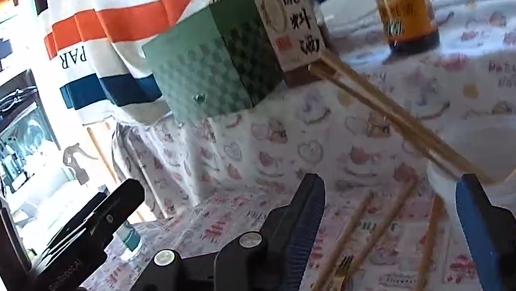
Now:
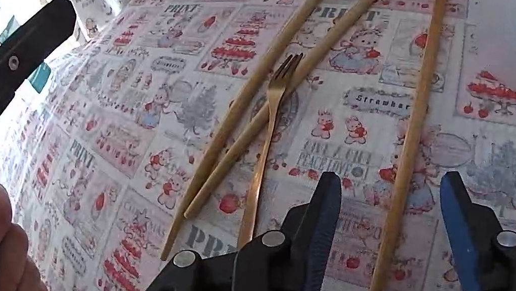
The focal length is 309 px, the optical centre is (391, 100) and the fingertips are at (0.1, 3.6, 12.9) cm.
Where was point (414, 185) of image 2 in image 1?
out of view
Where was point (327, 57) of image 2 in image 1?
[367, 256]
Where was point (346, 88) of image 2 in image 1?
[380, 275]
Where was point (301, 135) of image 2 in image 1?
out of view
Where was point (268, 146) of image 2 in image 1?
out of view
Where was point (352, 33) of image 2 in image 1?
[382, 240]
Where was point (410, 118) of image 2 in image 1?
[415, 288]
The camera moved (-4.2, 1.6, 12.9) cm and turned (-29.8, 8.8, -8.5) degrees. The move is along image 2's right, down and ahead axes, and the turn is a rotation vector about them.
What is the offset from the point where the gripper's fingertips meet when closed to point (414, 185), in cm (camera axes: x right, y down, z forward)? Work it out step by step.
Same point in image 1: out of view, so can't triangulate
Depth by eye ≈ 13.2 cm
Right of the camera = (x - centre x) * depth / focal length = (414 - 391) * 13.2 / 309 = 1.0 cm
Down from the camera = (y - centre y) * depth / focal length = (185 - 100) * 13.2 / 309 = 3.6 cm
From the fingertips = (right, down, depth) - fingertips = (1.0, 3.6, 13.2) - (0.1, 3.6, 12.9) = (0.9, 0.0, 0.3) cm
Between the fingers? yes
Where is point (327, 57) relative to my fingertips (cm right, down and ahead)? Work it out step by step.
Same point in image 1: (367, 256)
Lens distortion: too large to triangulate
Depth by eye ≈ 18.1 cm
Right of the camera = (x - centre x) * depth / focal length = (327 - 391) * 18.1 / 309 = -3.7 cm
Down from the camera = (y - centre y) * depth / focal length = (57 - 100) * 18.1 / 309 = -2.5 cm
From the fingertips = (right, down, depth) - fingertips = (-3.7, -2.5, 18.1) - (0.1, 3.6, 12.9) = (-3.8, -6.1, 5.2) cm
Between the fingers? no
